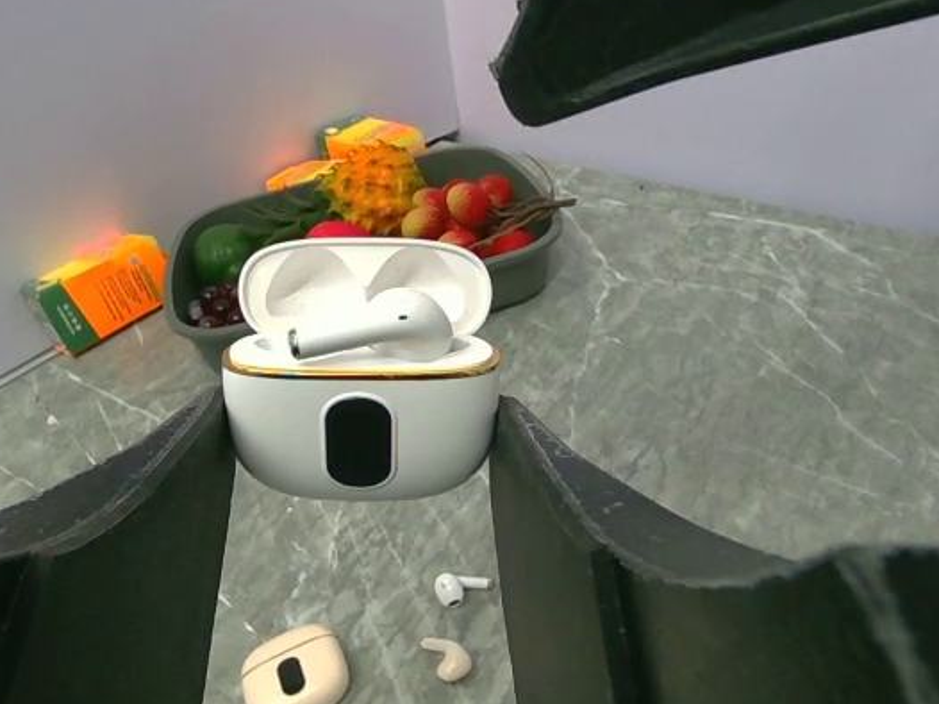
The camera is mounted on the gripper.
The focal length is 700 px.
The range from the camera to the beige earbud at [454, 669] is 35 centimetres.
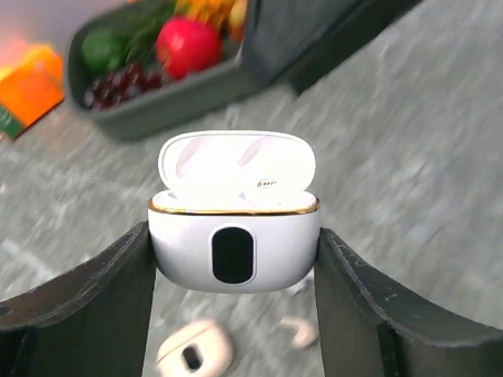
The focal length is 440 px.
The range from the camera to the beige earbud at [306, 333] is 31 centimetres.
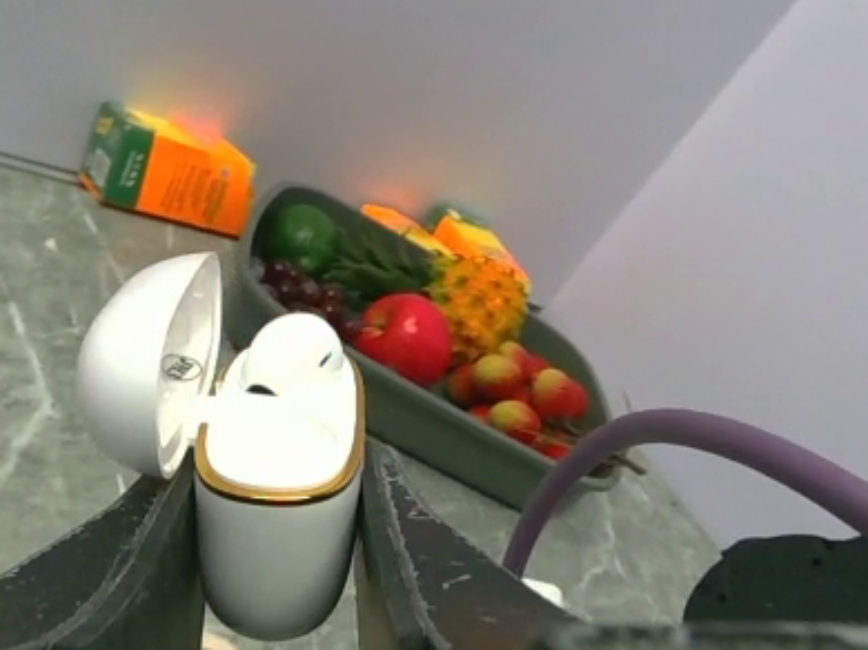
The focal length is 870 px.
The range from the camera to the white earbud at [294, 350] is 13 centimetres.
